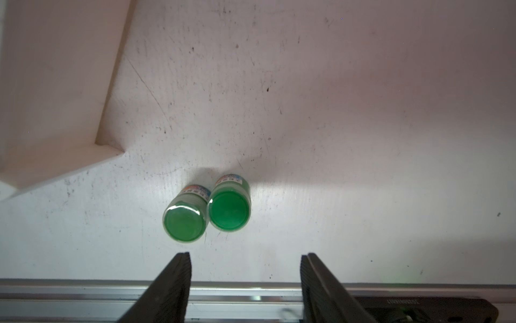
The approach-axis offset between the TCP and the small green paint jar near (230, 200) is 1.8 in.
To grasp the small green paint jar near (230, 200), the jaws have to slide left.
